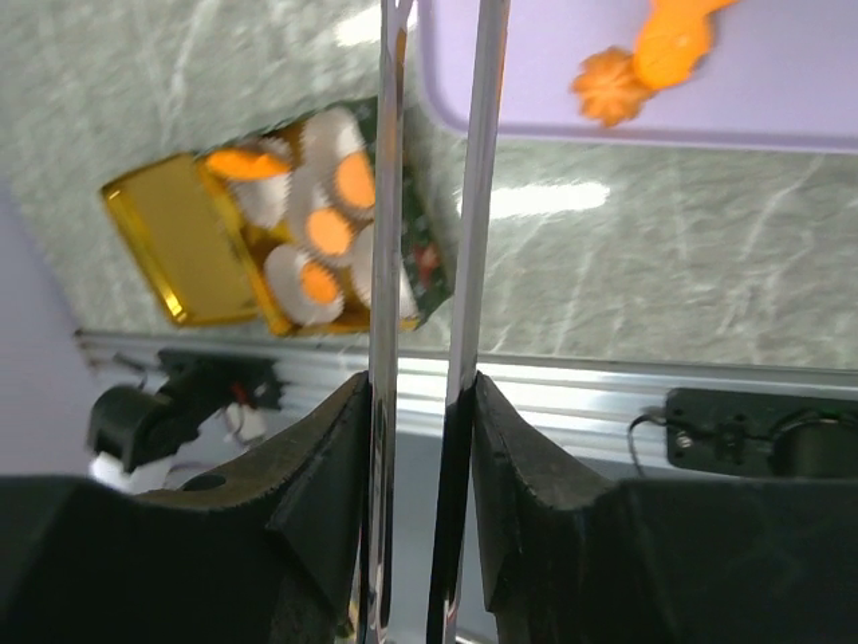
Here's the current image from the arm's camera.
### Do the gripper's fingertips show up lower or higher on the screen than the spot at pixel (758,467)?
higher

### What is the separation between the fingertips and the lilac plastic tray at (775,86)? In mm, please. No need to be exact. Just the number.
267

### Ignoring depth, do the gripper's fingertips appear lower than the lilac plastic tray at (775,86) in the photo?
yes

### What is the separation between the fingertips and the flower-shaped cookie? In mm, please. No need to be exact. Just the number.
239

